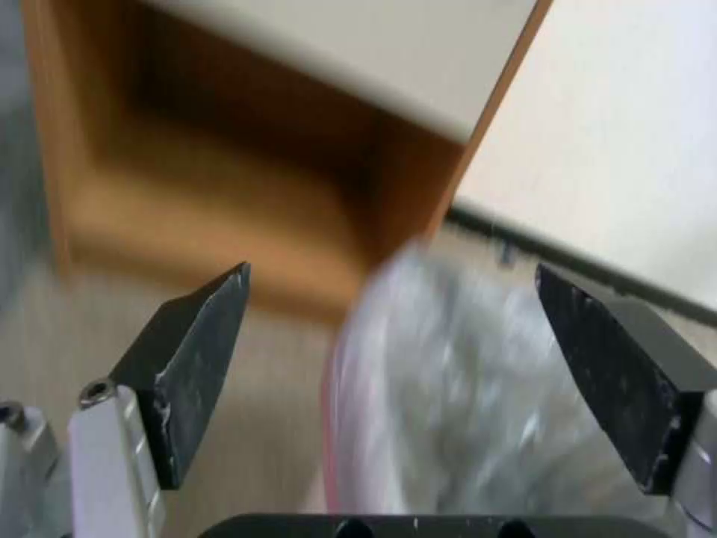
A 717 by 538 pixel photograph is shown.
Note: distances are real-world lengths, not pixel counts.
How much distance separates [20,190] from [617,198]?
3.763 feet

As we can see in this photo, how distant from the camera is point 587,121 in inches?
30.15

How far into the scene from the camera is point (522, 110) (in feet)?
2.414

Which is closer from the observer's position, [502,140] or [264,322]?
[264,322]

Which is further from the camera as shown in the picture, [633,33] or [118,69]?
[633,33]

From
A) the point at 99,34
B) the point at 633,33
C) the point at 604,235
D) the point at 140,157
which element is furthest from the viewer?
the point at 604,235

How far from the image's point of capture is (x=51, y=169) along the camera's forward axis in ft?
1.079

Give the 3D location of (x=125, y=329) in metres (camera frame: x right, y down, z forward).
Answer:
(-0.271, 0.053, 0.419)

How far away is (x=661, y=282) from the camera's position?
1064mm

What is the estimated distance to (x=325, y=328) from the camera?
52.5cm

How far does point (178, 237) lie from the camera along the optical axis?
17.54 inches

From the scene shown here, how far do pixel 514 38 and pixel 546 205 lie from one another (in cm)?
63.0

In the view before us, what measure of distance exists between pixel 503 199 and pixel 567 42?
0.872 ft

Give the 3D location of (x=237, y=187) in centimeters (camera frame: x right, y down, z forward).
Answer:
(-18.3, -9.2, 54.9)

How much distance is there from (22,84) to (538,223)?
3.386ft

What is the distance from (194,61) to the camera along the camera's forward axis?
58.1cm

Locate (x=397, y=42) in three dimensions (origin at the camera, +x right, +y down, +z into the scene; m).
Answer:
(0.032, -0.144, 0.310)

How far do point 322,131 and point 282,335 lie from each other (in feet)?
1.011

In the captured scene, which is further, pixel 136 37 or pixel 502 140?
pixel 502 140

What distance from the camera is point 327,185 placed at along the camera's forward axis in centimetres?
64.8

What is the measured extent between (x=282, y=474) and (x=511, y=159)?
0.668 m

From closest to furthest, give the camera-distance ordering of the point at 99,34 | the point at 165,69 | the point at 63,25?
the point at 63,25 < the point at 99,34 < the point at 165,69

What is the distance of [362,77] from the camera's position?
0.323 metres
